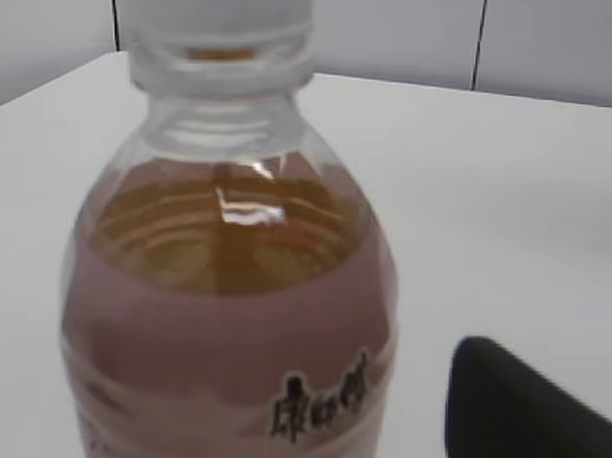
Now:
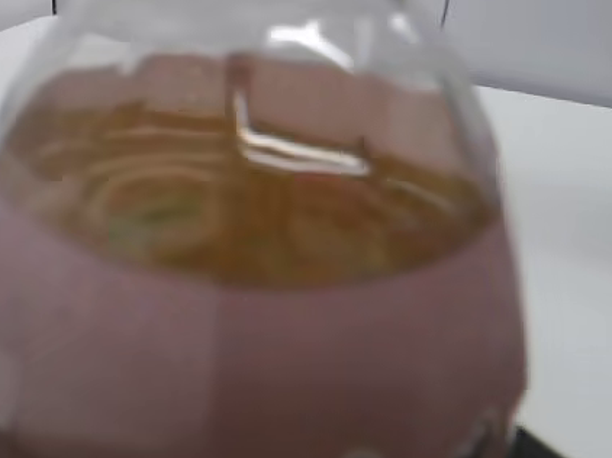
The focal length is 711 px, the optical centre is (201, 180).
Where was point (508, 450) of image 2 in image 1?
on the gripper
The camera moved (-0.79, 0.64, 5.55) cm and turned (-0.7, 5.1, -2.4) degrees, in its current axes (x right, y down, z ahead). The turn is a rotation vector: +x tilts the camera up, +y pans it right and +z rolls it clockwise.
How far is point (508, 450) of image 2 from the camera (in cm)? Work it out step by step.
Same point in image 1: it moves with the camera, so can't triangulate
Depth by eye ~ 8.6 cm
